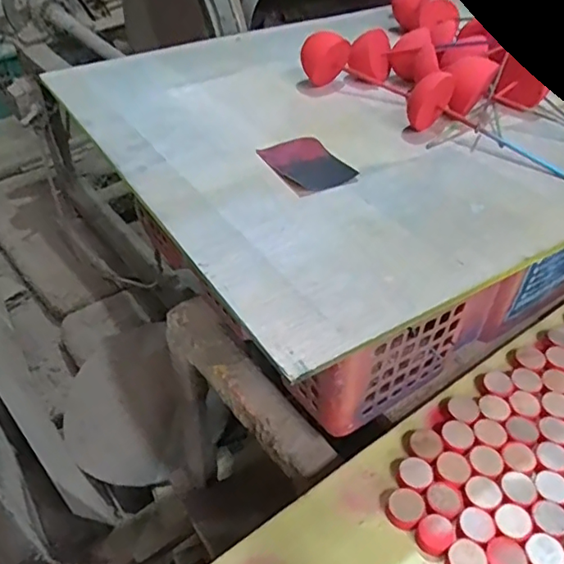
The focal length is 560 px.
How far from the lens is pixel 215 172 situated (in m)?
0.342

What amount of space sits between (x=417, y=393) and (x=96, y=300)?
3.288 feet

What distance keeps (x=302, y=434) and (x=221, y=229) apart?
0.667 feet

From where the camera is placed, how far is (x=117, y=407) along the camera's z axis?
3.356 ft

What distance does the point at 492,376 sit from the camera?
1.379 feet

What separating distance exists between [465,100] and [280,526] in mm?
303

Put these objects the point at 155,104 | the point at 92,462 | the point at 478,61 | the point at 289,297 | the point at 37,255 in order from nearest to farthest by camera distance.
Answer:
the point at 289,297 < the point at 478,61 < the point at 155,104 < the point at 92,462 < the point at 37,255

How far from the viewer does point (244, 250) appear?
28.0 cm

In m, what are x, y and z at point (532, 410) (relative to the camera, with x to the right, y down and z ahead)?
(0.178, 0.091, 0.398)

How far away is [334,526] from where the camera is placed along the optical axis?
0.347 meters

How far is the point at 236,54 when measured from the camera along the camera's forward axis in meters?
0.507

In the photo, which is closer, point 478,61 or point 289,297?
point 289,297

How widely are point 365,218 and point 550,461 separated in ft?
0.699

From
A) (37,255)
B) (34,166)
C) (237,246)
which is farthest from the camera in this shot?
(34,166)

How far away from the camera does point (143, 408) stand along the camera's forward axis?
1.004 meters

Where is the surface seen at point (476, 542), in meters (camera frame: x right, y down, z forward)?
(0.115, 0.154, 0.330)

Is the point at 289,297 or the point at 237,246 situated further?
the point at 237,246

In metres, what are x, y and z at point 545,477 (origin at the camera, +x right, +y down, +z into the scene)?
(0.169, 0.126, 0.360)

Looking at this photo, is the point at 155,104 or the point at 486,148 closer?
the point at 486,148

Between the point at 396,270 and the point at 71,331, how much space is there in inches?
43.73

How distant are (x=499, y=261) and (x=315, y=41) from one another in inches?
9.43

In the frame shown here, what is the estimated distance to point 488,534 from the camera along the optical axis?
0.333 meters

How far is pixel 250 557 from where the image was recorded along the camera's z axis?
0.334 metres
